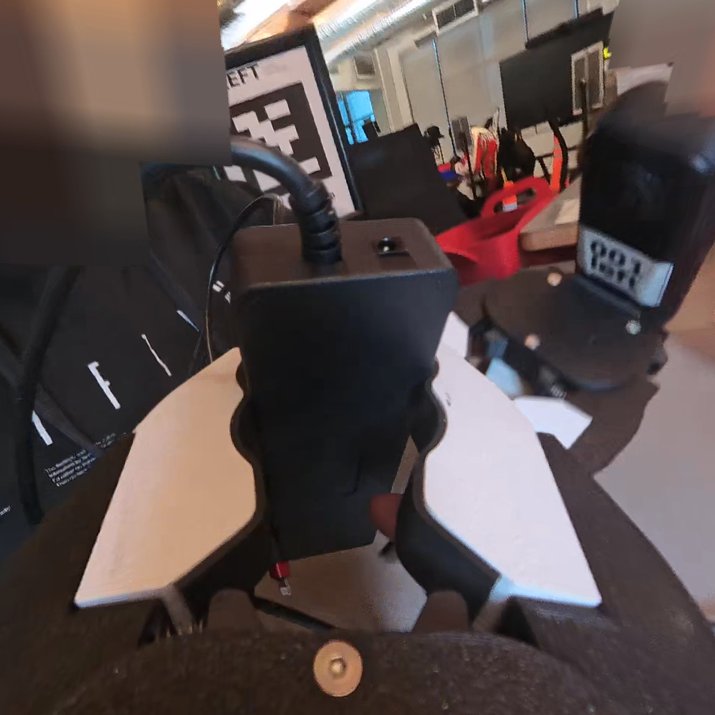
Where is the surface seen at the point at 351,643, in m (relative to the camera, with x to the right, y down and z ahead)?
(-0.001, 0.036, 0.050)

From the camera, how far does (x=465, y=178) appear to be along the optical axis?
439.2cm

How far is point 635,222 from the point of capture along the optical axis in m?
0.155

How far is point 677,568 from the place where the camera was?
0.209m

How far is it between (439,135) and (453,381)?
5398 mm

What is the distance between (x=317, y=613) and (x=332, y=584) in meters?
0.020

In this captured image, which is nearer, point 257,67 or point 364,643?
point 364,643

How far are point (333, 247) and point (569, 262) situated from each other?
72.6 centimetres

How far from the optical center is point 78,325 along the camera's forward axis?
0.258 metres

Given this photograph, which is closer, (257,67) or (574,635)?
(574,635)

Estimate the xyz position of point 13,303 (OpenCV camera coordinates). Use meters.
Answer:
(-0.205, -0.032, 0.237)

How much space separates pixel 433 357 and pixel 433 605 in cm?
5.8

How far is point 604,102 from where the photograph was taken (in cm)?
252.6

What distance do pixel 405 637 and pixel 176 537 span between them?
0.040 metres

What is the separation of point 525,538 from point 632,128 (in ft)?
0.425

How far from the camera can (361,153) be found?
44.03 inches

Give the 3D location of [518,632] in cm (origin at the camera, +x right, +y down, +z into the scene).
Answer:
(2.3, 4.0, 5.9)

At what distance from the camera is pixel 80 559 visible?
6.2 cm

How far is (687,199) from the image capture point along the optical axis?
133mm

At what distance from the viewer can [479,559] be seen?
0.213 ft
